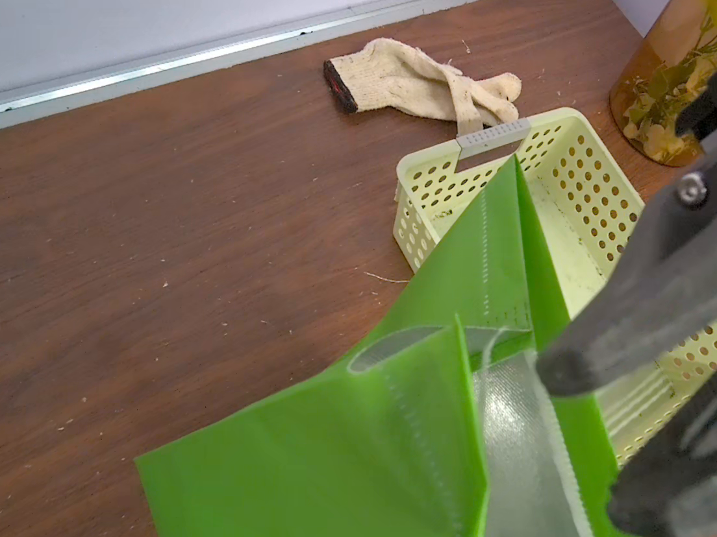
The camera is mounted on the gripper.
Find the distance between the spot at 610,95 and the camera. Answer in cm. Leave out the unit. 54.5
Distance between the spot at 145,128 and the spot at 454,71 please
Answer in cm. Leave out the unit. 30.5
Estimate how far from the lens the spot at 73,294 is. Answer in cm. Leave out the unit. 37.4
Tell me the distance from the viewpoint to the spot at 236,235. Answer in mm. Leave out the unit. 407
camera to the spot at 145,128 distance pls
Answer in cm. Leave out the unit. 44.4
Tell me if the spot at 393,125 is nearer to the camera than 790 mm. yes
